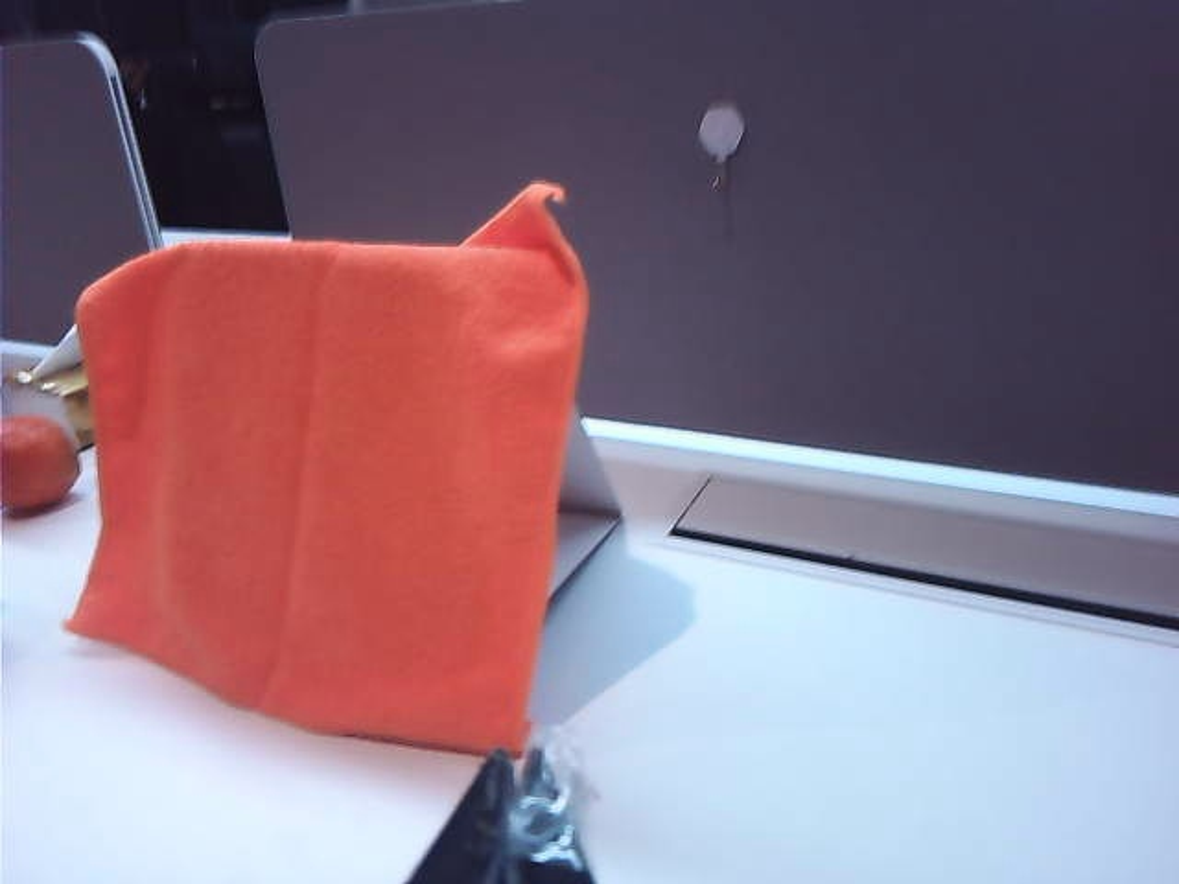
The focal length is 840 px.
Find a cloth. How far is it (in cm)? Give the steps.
Pixel: (330, 479)
Edges: (319, 729), (333, 241)
Size in the image = sqrt((333 - 319)^2 + (729 - 241)^2) = 488 px
Real size: about 24.5 cm
Distance from the camera = focal length * real size / size in the image = 840 * 24.5 / 488 = 42.2 cm
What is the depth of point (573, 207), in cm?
65.1
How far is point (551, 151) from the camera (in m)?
0.640
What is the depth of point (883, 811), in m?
0.363
